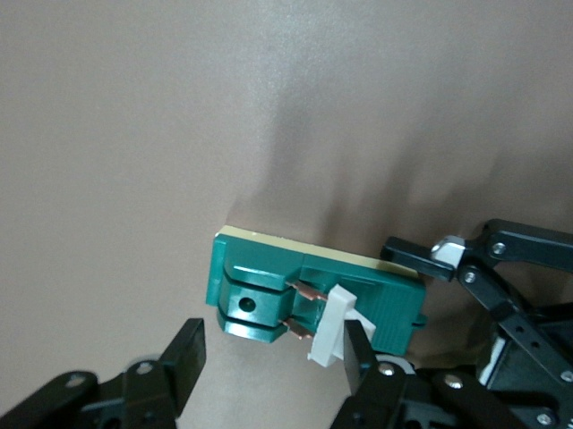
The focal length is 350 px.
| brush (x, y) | No brush in this image. |
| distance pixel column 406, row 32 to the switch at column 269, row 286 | 14.6 cm. |
